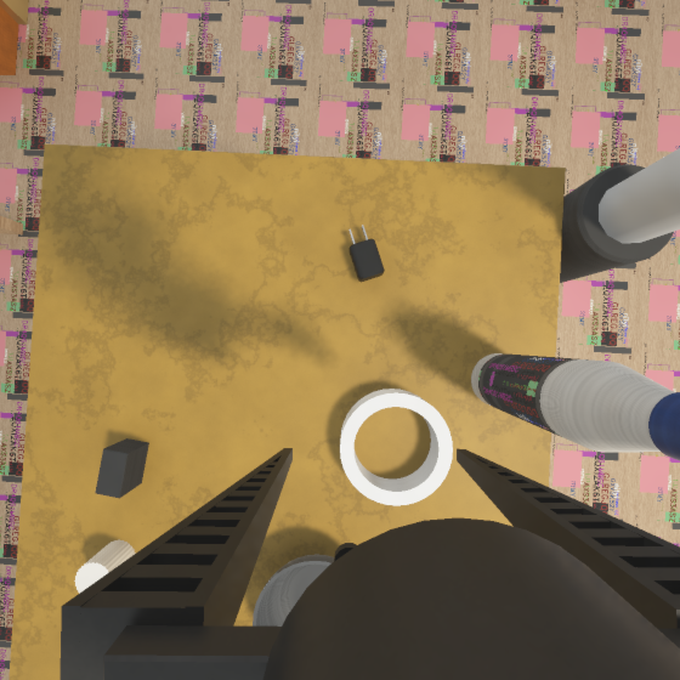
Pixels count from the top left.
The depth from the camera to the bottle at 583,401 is 153 millimeters.
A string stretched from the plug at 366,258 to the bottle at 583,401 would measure 189 millimeters.
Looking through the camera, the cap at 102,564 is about 257 millimeters away.
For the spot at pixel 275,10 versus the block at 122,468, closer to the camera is the block at 122,468.
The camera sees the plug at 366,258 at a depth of 265 millimeters.
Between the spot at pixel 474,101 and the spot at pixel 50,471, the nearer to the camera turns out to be the spot at pixel 50,471.
